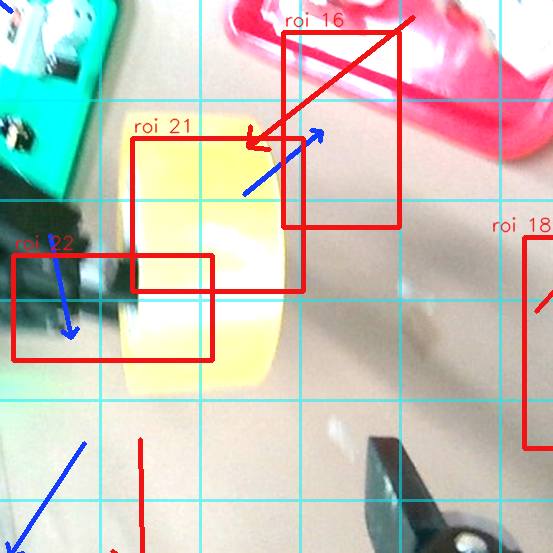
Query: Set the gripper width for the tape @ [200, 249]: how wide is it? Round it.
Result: 6 cm.
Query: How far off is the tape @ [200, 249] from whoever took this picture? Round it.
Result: 27 cm.
